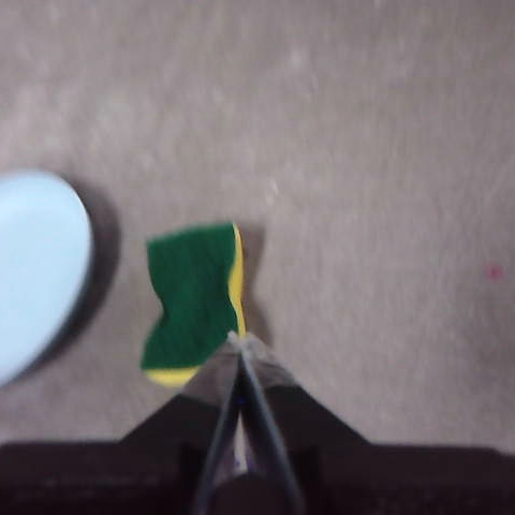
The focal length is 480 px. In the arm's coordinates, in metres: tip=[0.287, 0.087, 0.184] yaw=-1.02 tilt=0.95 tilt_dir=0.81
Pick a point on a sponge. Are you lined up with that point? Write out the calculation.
Sponge: pixel (195, 262)
Going straight down, the gripper lands at: (340, 450)
Gap right in the image ~ -0.078 m
Gap up in the image ~ 0.115 m
Image right, in the arm's axes = (cos(yaw), sin(yaw)) = (cos(-1.02), sin(-1.02)) = (0.523, -0.852)
Image up, in the arm's axes = (-sin(yaw), cos(yaw)) = (0.852, 0.523)
Move = gap right * image right + gap up * image up = -0.078 * (0.523, -0.852) + 0.115 * (0.852, 0.523) = (0.057, 0.127) m
New position = tip + move = (0.287, 0.087) + (0.057, 0.127) = (0.344, 0.214) m
Distance to move = sqrt(0.057**2 + 0.127**2) = 0.139 m
Lined up (within 0.02 m)? 0.139 >= 0.02, so no
